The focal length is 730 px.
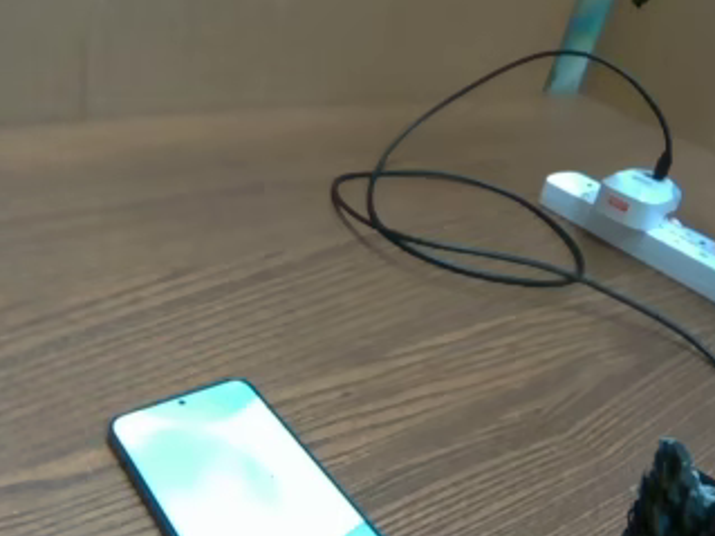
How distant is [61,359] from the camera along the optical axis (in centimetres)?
36.2

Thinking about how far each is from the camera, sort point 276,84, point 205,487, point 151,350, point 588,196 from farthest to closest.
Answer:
point 276,84
point 588,196
point 151,350
point 205,487

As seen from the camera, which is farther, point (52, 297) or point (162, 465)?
point (52, 297)

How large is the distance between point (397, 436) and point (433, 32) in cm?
59.8

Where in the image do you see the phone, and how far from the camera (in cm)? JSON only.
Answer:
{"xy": [267, 516], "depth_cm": 30.2}

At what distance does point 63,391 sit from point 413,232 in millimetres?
306

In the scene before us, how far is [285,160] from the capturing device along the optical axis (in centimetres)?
64.1

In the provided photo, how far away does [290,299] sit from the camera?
457 mm

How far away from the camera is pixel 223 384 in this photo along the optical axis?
0.362 m

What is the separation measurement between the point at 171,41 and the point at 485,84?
0.458m

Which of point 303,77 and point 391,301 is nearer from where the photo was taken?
point 391,301

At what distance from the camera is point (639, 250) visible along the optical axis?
2.006 ft

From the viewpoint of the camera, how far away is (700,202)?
0.779 m

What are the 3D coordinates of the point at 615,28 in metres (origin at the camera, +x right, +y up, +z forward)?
(0.357, 0.335, 1.030)

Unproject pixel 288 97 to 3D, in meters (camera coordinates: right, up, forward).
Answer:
(-0.074, 0.180, 0.761)

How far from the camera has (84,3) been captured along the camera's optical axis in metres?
0.583

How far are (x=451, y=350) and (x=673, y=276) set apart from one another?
9.76 inches

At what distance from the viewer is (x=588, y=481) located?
0.377 m
